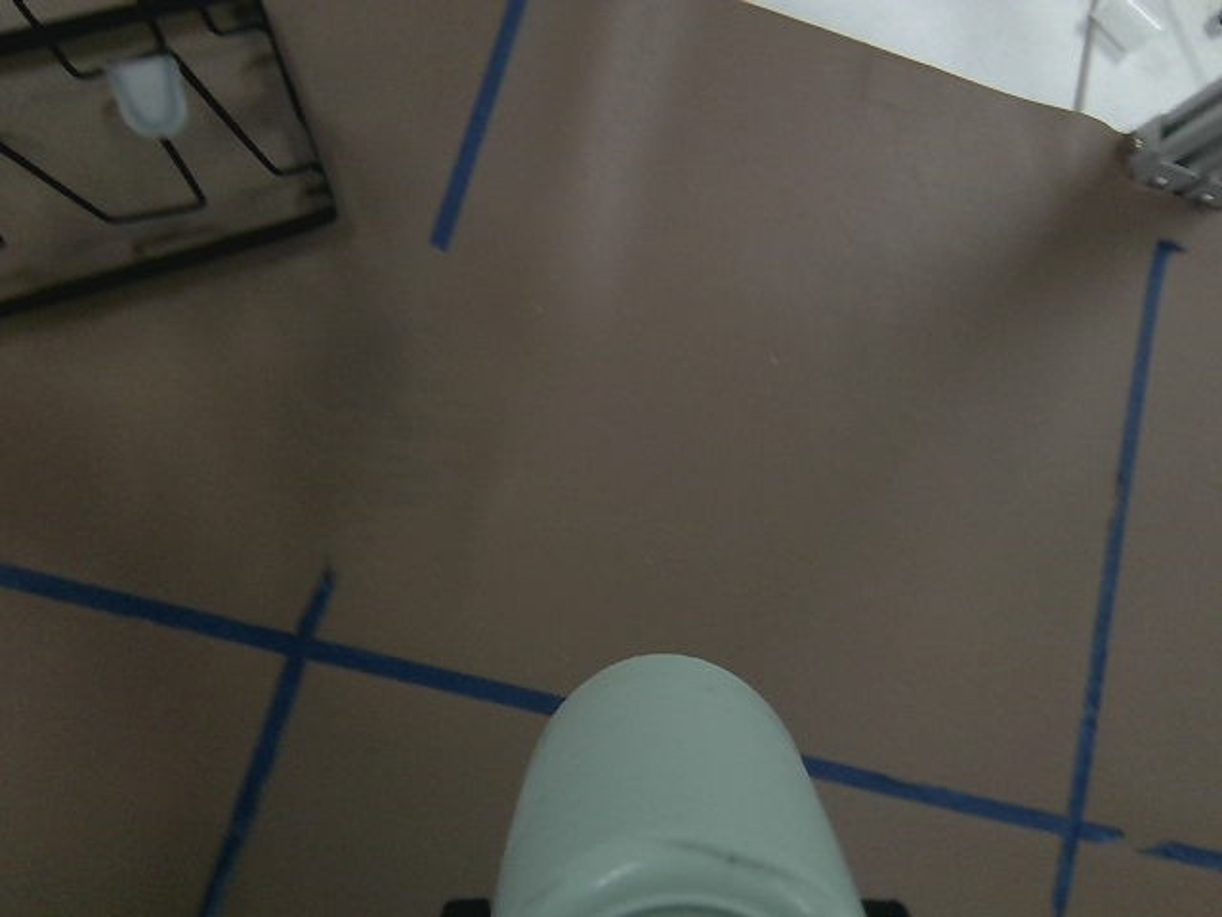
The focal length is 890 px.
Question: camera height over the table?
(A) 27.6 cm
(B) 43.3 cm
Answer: (B) 43.3 cm

